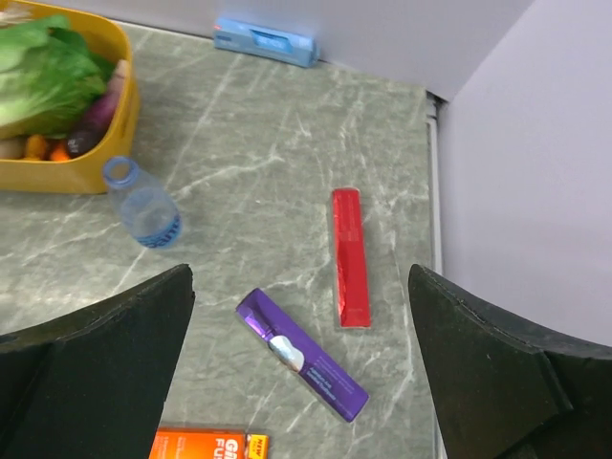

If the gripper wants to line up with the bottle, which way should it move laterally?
left
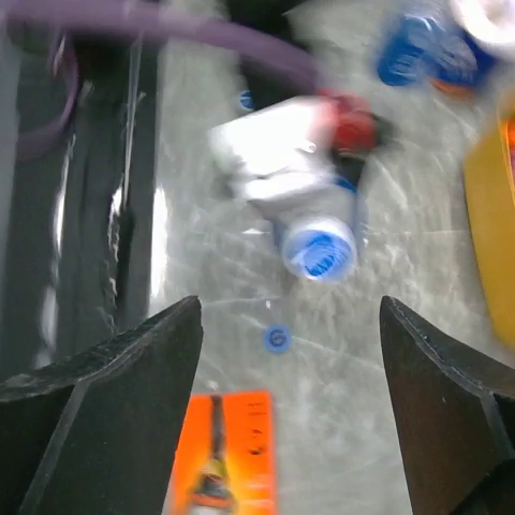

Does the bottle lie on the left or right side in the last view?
right
